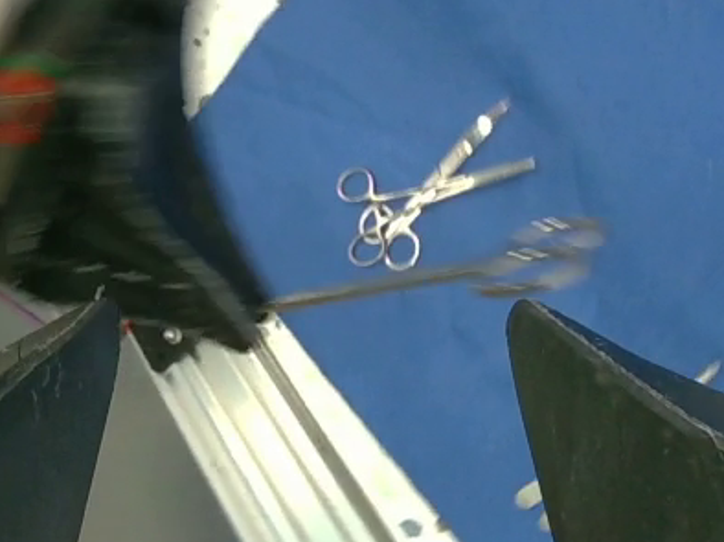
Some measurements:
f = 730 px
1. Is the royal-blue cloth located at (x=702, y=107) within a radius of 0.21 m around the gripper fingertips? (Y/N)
N.
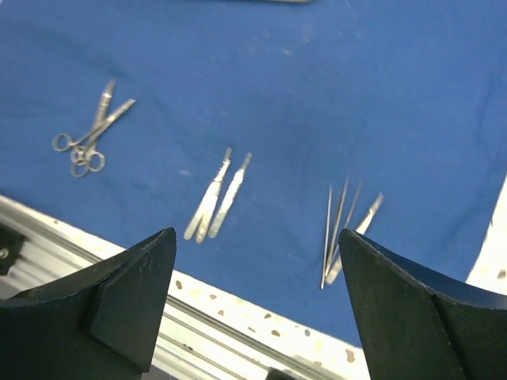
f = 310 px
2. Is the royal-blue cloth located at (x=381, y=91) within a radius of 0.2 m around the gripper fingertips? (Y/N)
N.
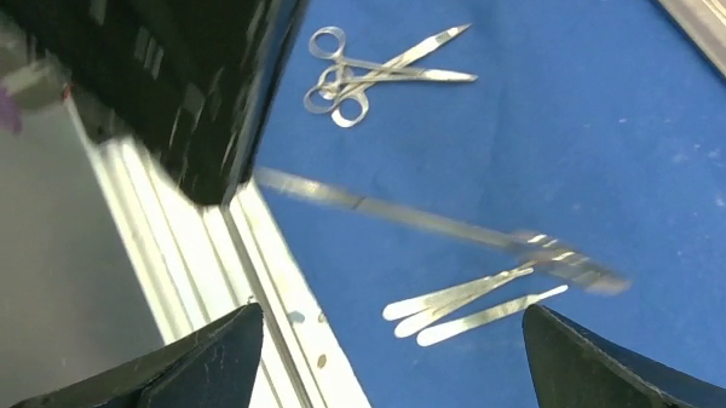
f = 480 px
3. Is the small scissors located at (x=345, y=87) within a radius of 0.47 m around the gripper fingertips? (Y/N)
Y.
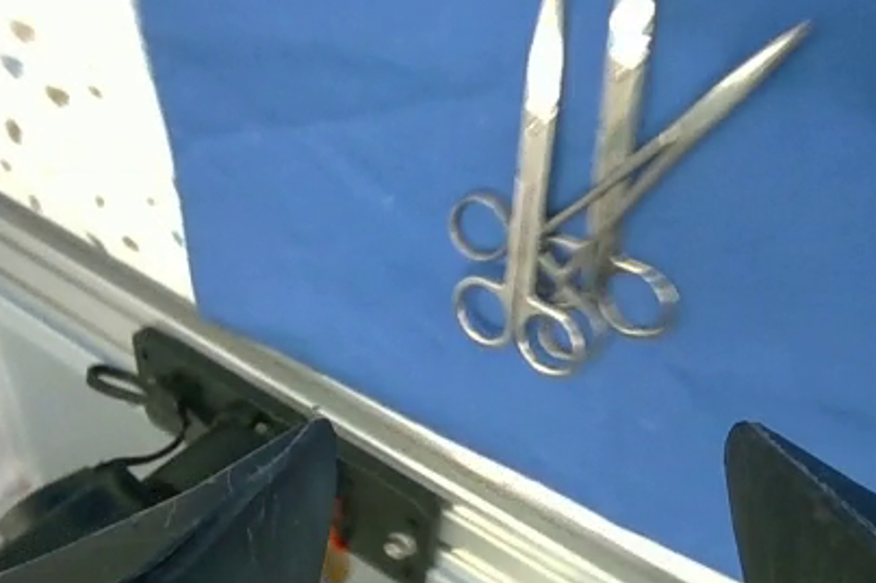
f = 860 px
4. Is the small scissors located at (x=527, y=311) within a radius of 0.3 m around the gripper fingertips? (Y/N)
Y.
